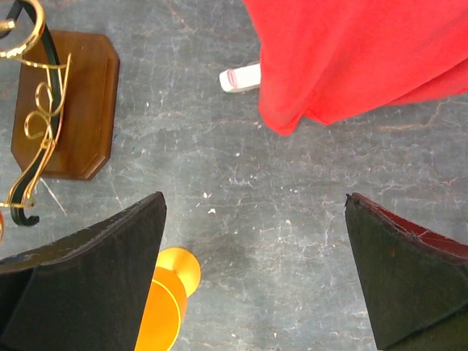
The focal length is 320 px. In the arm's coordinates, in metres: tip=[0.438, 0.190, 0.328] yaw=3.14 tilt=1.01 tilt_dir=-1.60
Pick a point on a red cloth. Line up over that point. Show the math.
Red cloth: at (357, 43)
Going straight down, the gripper lands at: (247, 205)
Gap right in the picture ≈ 0.091 m
Gap up in the picture ≈ 0.135 m
Picture right, in the arm's axes = (cos(yaw), sin(yaw)) = (cos(3.14), sin(3.14)) = (-1.000, 0.002)
Picture up, in the arm's axes = (-sin(yaw), cos(yaw)) = (-0.002, -1.000)
Move = gap right × picture right + gap up × picture up = 0.091 × (-1.000, 0.002) + 0.135 × (-0.002, -1.000) = (-0.091, -0.135) m
Target = tip + move = (0.438, 0.190) + (-0.091, -0.135) = (0.347, 0.055) m
Distance to move = √((-0.091)² + (-0.135)²) = 0.163 m
Lined up already (within 0.02 m)? 0.163 ≥ 0.02, so no
